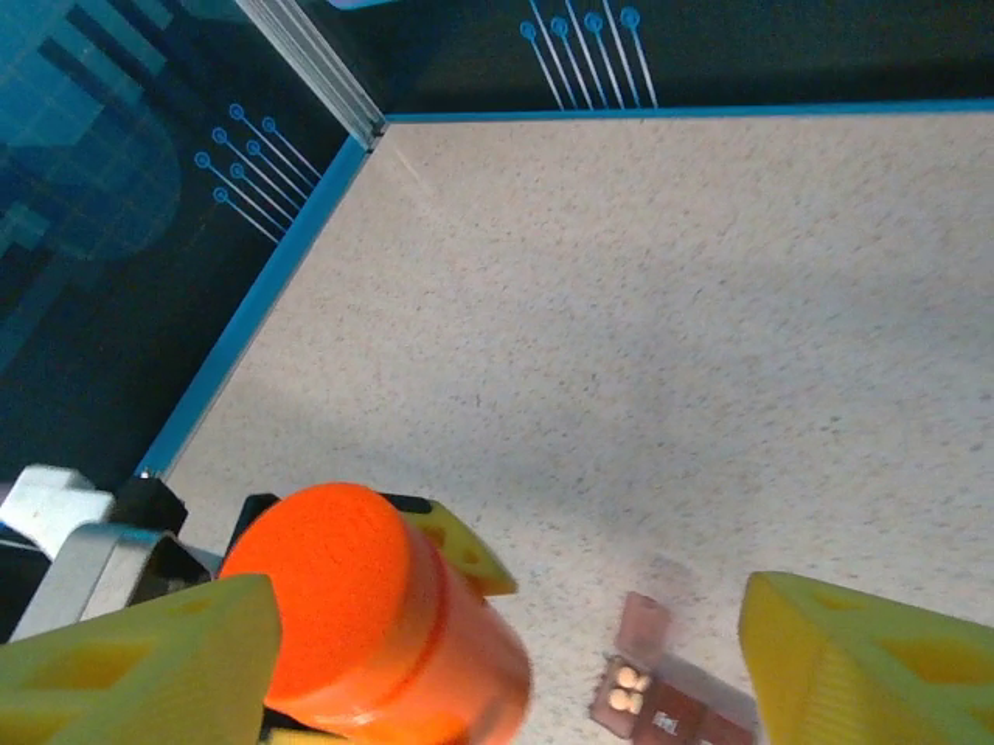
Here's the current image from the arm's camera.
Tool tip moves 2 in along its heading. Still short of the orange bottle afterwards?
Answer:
no
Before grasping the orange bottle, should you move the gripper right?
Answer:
no
